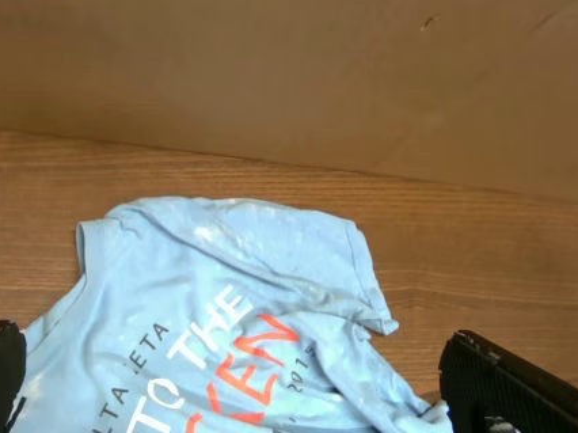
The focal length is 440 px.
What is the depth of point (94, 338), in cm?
37.7
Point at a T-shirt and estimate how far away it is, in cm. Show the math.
Location: (202, 337)
Edge pixels: (46, 314), (390, 314)
Apparent span = 390 - 46 = 344 px
Real span ~ 34.2 cm
Depth = focal length * real span / apparent span = 440 * 34.2 / 344 = 43.7 cm
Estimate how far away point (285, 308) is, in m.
0.44
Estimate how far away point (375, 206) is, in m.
0.56
